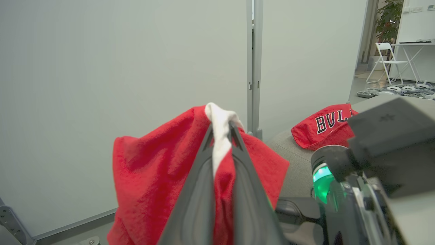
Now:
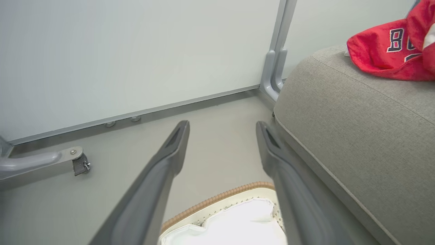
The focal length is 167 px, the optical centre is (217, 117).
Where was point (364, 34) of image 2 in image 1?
[299, 125]
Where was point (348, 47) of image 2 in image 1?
[292, 134]
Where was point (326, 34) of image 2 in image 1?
[289, 112]
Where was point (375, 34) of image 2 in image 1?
[306, 124]
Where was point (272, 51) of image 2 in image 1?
[250, 132]
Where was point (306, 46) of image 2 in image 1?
[276, 123]
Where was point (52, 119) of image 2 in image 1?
[75, 213]
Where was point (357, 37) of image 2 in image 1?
[295, 127]
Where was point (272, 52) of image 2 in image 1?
[250, 133]
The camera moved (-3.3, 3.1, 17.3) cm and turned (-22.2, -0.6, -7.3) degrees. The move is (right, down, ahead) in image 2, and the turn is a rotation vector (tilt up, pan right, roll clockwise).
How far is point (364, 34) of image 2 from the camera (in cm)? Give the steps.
Match in image 1: (299, 125)
Lens distortion: too large to triangulate
Estimated depth ~ 33.6 cm
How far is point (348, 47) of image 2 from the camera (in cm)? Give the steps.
Match in image 1: (292, 134)
Lens distortion: too large to triangulate
Estimated depth ~ 35.8 cm
